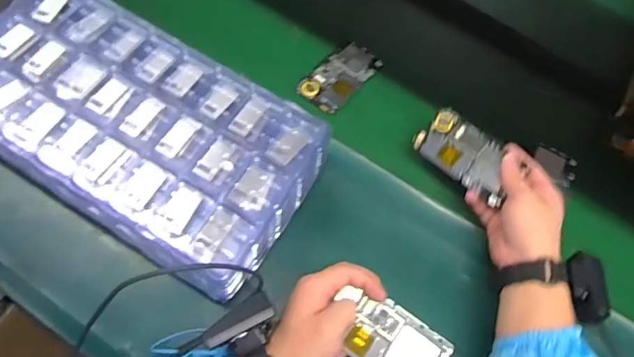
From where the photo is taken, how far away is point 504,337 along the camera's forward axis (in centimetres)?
45.4

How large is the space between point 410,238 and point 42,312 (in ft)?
1.325

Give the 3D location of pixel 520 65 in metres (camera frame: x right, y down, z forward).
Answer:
(0.284, -0.158, 0.638)

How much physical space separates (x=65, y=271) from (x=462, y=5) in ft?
2.058

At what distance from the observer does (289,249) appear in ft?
1.734

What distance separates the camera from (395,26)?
0.742 m

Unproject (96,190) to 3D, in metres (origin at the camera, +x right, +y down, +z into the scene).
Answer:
(-0.219, 0.012, 0.454)

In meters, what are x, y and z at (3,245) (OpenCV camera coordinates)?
(-0.341, 0.073, 0.499)

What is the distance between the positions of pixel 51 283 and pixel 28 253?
4.8cm

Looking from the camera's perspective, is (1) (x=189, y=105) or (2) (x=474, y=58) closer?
(1) (x=189, y=105)

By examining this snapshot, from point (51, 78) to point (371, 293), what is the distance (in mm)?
416

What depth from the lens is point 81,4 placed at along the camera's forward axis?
54.3 cm

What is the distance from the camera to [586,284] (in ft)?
1.482

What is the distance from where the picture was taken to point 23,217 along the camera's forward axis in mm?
510

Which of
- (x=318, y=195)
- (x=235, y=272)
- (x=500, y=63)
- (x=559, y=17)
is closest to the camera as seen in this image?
(x=235, y=272)

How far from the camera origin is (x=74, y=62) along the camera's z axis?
51.4cm

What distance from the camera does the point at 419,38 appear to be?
722mm

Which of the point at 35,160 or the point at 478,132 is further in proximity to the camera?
the point at 478,132

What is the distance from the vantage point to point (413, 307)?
0.530 meters

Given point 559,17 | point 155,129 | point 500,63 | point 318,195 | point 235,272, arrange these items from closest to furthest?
point 235,272
point 155,129
point 318,195
point 500,63
point 559,17

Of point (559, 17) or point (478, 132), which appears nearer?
point (478, 132)

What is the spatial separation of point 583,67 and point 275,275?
0.682m

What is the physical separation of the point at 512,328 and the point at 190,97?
1.354 feet
